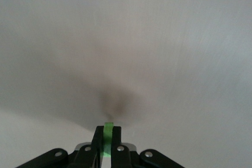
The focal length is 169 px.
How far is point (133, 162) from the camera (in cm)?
10.8
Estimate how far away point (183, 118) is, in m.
0.17
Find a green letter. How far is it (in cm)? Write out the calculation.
Pixel: (107, 138)
Opposite edges: (106, 156), (108, 122)
Apparent span = √((108 - 106)² + (156 - 122)²) = 34 px
True span ≈ 2.9 cm
Distance = focal length · true span / apparent span = 169 · 2.9 / 34 = 14.4 cm
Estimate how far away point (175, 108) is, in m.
0.16
